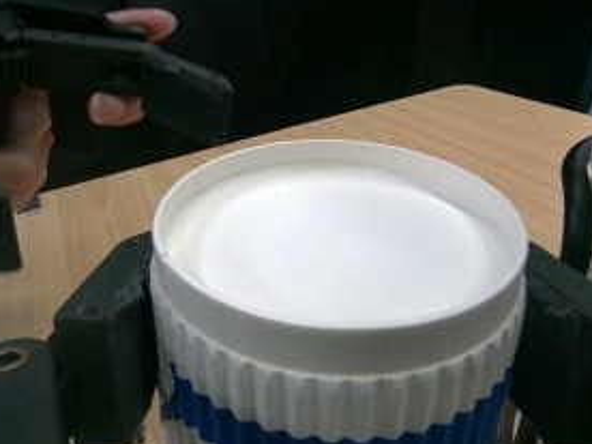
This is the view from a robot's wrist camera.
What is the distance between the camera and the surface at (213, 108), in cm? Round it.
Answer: Close to 17 cm.
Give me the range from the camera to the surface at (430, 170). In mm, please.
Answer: The depth is 75 mm.
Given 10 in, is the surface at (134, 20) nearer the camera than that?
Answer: yes
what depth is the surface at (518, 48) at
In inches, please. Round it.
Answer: 54 in.
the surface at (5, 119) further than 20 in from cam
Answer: no
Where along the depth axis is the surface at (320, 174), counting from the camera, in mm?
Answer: The surface at (320, 174) sits about 77 mm away.
